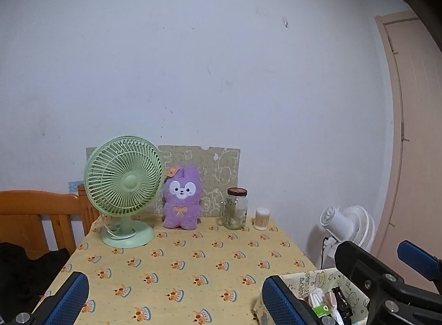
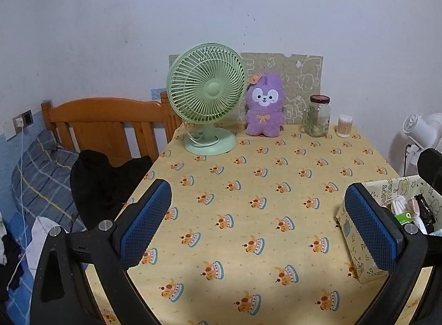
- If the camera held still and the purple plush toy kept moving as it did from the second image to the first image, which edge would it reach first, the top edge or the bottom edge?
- the bottom edge
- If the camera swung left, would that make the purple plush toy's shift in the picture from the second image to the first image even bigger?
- no
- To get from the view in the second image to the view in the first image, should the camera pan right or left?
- right
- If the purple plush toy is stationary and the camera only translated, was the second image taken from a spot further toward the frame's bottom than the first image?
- yes
